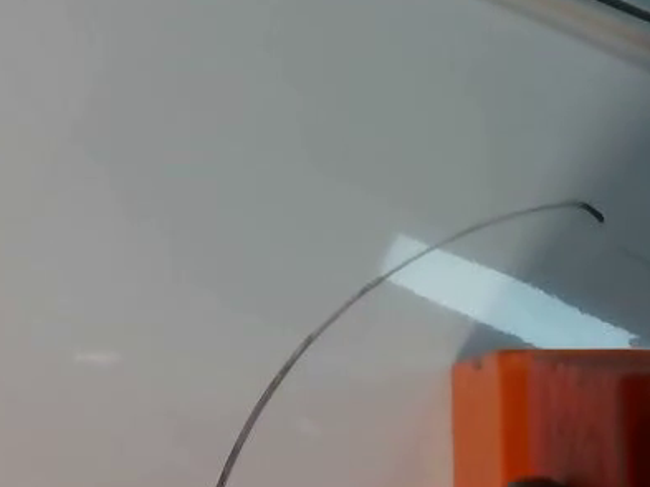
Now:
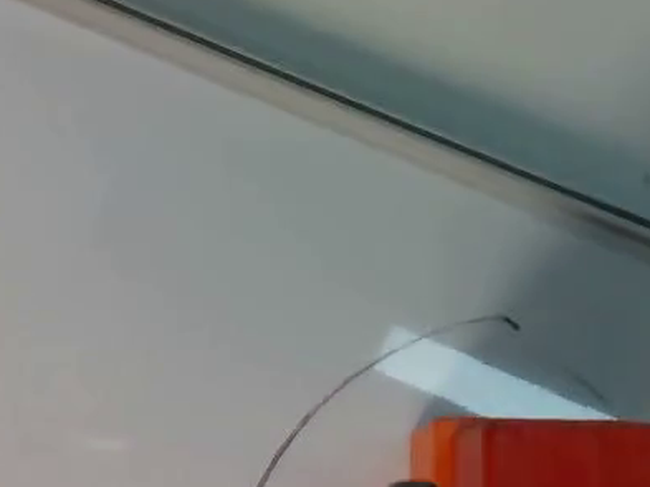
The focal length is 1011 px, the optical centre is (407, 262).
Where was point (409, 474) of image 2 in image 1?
[452, 421]
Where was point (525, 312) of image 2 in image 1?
[607, 195]
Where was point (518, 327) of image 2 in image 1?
[601, 216]
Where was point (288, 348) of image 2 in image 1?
[279, 245]
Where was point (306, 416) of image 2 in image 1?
[305, 338]
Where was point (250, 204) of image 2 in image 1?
[224, 43]
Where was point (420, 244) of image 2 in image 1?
[463, 102]
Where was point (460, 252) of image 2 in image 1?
[518, 114]
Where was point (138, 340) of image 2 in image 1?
[69, 232]
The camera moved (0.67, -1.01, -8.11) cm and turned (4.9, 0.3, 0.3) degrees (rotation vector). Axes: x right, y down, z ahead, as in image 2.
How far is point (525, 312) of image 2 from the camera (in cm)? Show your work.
Same point in image 1: (607, 195)
Lens distortion: small
Without the rotation = (607, 195) rotated by (-4.9, -0.3, -0.3) degrees = (601, 281)
Disparity in x = 601 - 525 = 76 px
Pixels from centre = 601 - 407 = 194 px
Depth = (focal length * move right - pixels from centre * move ahead) / disparity = (1011 * 0.67 - 194 * (-8.11)) / 76 = (677.37 - (-1573.34)) / 76 = 2250.71 / 76 = 29.6 cm
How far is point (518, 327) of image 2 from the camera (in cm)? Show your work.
Same point in image 1: (601, 216)
Lens distortion: small
Without the rotation = (601, 216) rotated by (-4.9, -0.3, -0.3) degrees = (595, 302)
Disparity in x = 595 - 518 = 77 px
Pixels from centre = 595 - 407 = 188 px
Depth = (focal length * move right - pixels from centre * move ahead) / disparity = (1011 * 0.67 - 188 * (-8.11)) / 77 = (677.37 - (-1524.68)) / 77 = 2202.05 / 77 = 28.6 cm
